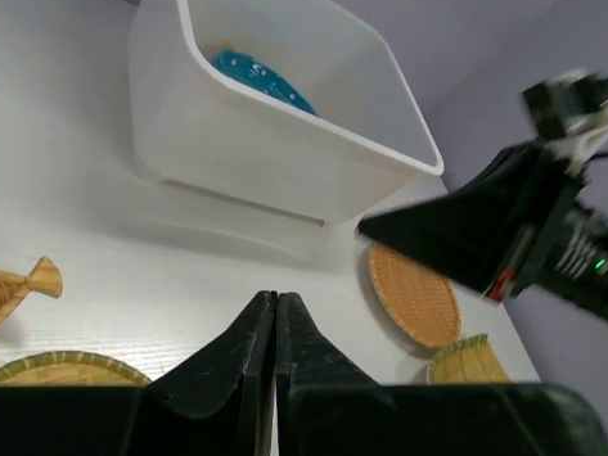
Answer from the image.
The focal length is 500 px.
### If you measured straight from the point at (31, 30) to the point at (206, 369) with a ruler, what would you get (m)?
It's about 0.572 meters.

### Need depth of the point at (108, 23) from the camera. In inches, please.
I'd estimate 24.5 inches.

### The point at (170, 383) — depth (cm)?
7.9 centimeters.

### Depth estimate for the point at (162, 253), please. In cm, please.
The point at (162, 253) sits about 47.9 centimeters away.

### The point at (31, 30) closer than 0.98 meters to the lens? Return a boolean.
True

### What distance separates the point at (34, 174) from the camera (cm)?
43.7 centimeters, roughly.

